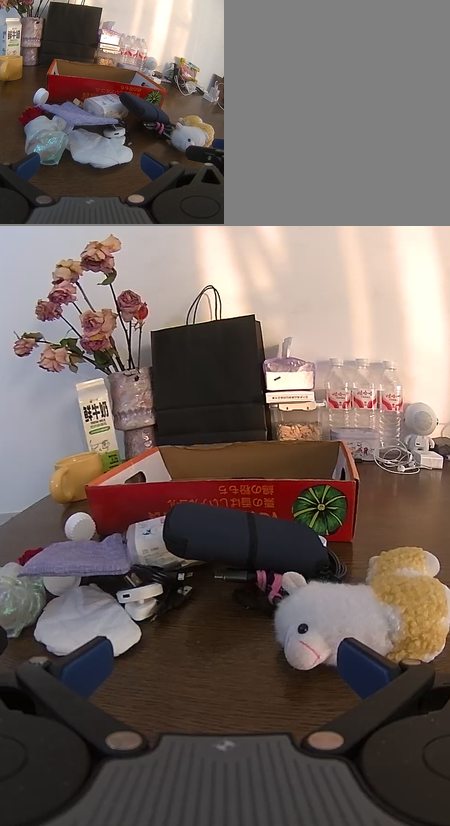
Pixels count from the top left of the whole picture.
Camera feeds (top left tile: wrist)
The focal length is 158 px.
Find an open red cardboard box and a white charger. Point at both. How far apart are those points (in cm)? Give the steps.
Open red cardboard box: at (104, 89), depth ≈ 38.2 cm
White charger: at (115, 132), depth ≈ 27.1 cm
Gap in the image plane ≈ 9.4 cm
Depth gap = 38.2 - 27.1 = 11.1 cm
Straight-line distance = sqrt(gap in the image plane^2 + depth gap^2) = sqrt(9.4^2 + 11.1^2) = 14.5 cm
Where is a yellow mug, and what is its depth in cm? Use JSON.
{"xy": [9, 68], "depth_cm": 45.6}
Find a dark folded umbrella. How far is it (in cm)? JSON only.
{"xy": [144, 109], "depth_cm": 28.5}
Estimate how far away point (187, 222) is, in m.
0.039
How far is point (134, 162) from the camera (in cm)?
24.3
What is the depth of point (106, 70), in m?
0.587
